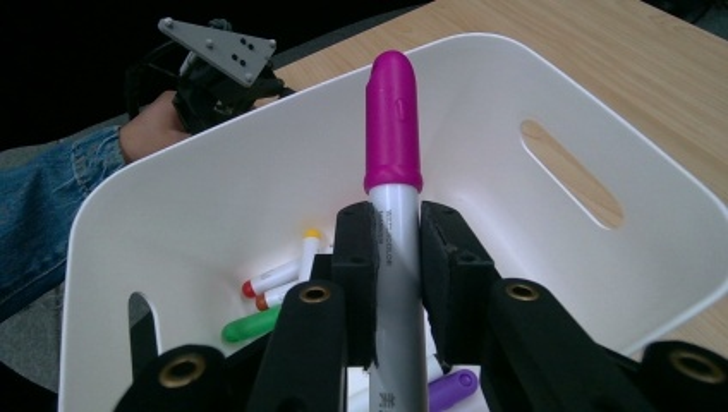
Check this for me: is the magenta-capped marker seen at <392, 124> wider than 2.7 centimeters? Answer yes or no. no
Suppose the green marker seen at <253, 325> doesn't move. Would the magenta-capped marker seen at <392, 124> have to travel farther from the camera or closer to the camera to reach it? farther
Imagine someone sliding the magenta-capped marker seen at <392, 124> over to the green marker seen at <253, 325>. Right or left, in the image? left
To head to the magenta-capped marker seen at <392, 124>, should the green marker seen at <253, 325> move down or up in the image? up
